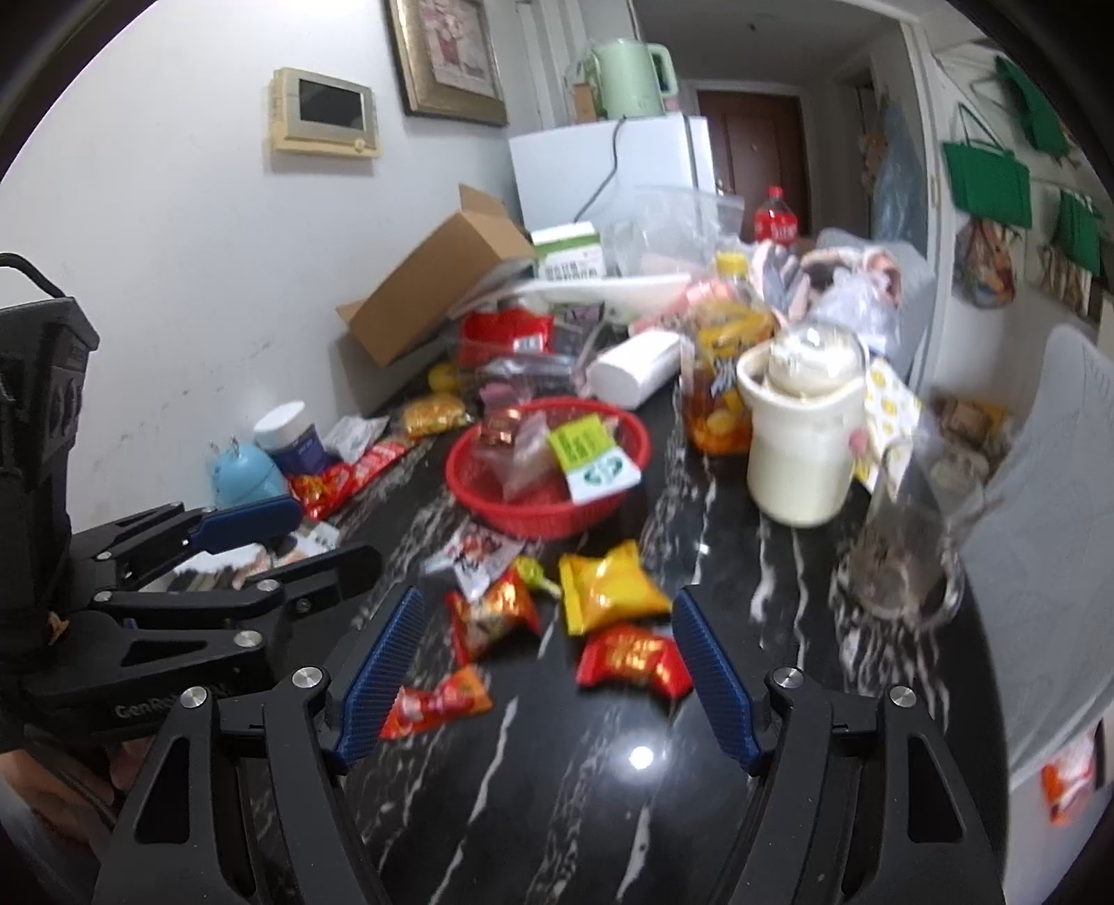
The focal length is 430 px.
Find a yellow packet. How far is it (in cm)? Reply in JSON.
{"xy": [609, 589], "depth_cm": 27.8}
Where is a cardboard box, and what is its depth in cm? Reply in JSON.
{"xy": [477, 249], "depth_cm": 46.4}
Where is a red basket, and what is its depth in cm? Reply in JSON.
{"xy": [547, 514], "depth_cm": 31.2}
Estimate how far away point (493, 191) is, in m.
0.975
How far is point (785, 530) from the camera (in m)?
0.327
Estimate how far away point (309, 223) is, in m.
0.481
